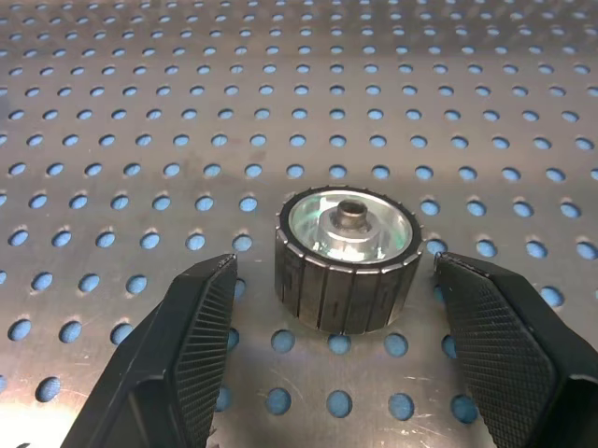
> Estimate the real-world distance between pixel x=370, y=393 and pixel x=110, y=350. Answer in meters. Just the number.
0.073
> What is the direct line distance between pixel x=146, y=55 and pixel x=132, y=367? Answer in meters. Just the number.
0.180
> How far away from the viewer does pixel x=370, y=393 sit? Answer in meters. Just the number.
0.096
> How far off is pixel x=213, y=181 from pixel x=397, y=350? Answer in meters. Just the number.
0.087
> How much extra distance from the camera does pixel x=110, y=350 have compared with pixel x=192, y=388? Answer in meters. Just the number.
0.034
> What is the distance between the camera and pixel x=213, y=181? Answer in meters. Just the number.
0.139
